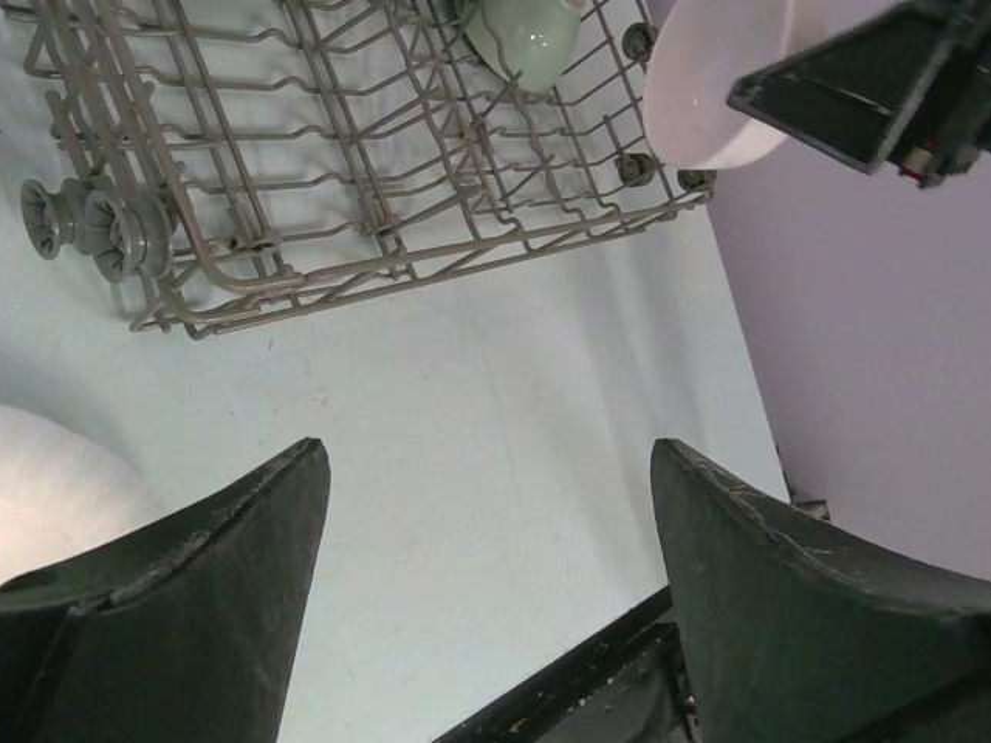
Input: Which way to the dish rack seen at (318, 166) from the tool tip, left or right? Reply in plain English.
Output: To reach the dish rack, the hand has to go left.
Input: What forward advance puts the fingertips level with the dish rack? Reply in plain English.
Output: The axial distance from the jaws to the dish rack is 25.5cm.
